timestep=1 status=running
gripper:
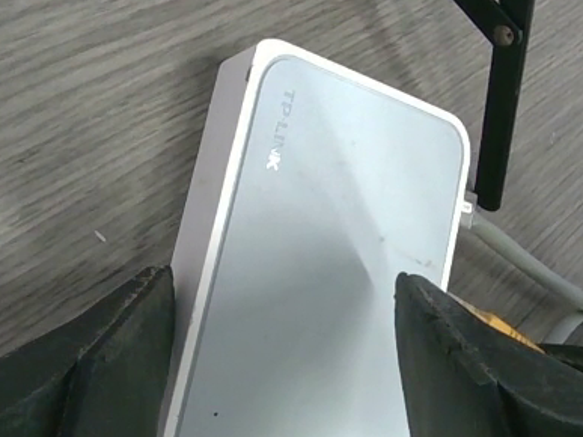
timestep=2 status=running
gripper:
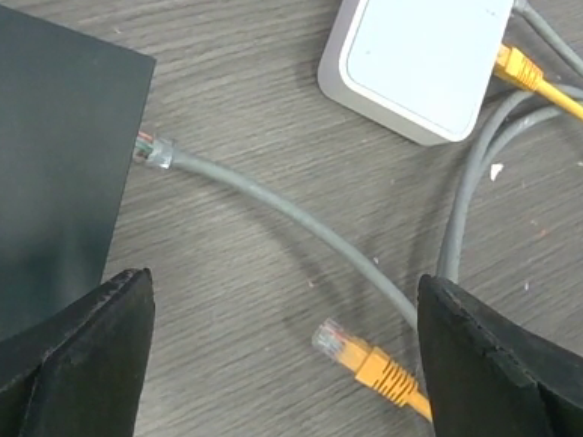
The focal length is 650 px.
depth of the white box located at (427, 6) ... 271 mm
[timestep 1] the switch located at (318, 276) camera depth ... 153 mm
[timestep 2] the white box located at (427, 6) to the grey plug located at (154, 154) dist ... 132 mm
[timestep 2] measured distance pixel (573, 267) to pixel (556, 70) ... 106 mm
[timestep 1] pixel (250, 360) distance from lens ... 145 mm
